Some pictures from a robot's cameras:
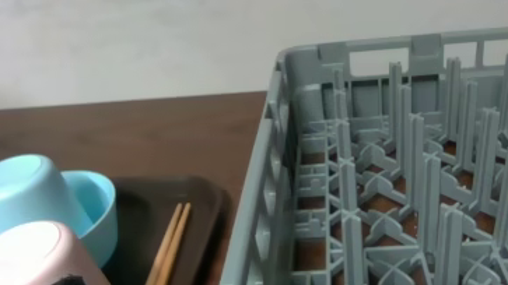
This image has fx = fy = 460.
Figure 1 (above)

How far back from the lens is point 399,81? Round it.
About 43 centimetres.
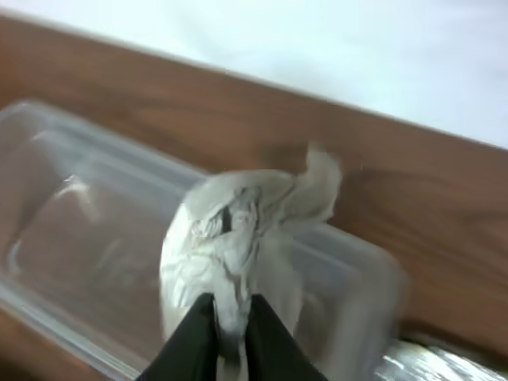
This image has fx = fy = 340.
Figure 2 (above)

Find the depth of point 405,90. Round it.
About 36 centimetres.
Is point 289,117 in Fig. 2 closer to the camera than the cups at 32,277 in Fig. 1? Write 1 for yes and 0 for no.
0
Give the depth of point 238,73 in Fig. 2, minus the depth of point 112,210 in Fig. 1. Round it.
7 centimetres.
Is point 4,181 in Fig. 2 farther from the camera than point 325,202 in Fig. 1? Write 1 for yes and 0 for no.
0
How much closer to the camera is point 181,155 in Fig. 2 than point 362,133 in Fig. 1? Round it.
8 centimetres.
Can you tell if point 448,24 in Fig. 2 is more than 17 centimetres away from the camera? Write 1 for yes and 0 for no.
1
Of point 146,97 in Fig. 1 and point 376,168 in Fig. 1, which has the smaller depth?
Point 376,168 in Fig. 1.
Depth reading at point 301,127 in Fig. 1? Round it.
About 47 centimetres.
